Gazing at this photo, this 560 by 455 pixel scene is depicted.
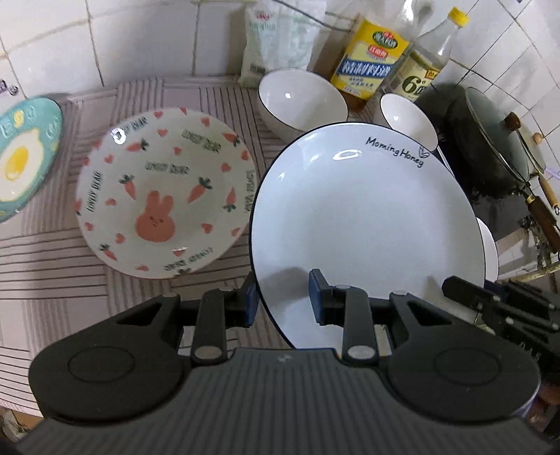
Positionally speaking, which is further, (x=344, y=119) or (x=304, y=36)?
(x=344, y=119)

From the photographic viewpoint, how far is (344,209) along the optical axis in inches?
8.07

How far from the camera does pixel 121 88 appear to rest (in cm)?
29.1

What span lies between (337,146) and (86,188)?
9.74 inches

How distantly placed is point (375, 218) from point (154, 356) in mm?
194

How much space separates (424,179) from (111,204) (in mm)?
310

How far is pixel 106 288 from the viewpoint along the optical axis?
21.3 cm

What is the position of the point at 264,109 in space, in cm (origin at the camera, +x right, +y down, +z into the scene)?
(-2.0, -12.7, 28.6)

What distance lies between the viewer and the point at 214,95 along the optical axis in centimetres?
33.2

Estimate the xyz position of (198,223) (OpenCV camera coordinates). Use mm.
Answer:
(-81, 6, 244)

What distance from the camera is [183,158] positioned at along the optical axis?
0.26m

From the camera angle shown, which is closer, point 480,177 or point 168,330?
point 168,330

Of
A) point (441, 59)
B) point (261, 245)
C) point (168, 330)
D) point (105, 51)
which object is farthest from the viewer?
point (441, 59)

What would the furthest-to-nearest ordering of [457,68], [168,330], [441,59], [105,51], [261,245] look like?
[457,68], [441,59], [105,51], [261,245], [168,330]

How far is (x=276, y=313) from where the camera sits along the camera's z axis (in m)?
0.15

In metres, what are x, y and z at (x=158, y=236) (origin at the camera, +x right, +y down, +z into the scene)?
(-0.120, 0.018, 0.232)

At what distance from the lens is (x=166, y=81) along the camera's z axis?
0.32 m

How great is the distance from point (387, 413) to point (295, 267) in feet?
0.45

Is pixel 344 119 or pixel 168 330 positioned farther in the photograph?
pixel 344 119

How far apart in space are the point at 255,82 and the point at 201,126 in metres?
0.13

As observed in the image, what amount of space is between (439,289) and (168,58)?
42.3 cm

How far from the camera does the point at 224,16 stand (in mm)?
252

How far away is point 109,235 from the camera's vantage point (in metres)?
0.21
